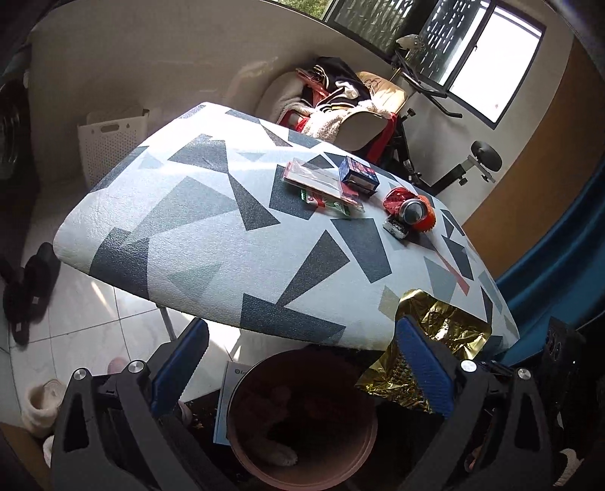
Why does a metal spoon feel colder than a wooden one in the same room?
Metal conducts heat away from your hand faster than wood does, so it feels colder even at the same temperature.
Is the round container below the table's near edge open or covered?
It is open at the top, with no lid on it.
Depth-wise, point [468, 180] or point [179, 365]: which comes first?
point [179, 365]
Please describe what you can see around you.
I'm facing a surface with a grey and white geometric pattern, with a few small items and a shiny gold wrapper on it. Behind it are a pile of clothes, an exercise bike and a window, and a white basket stands to the left. An open round bin sits below the near edge, between my two gripper fingers.
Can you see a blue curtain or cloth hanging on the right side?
Yes, there is one.
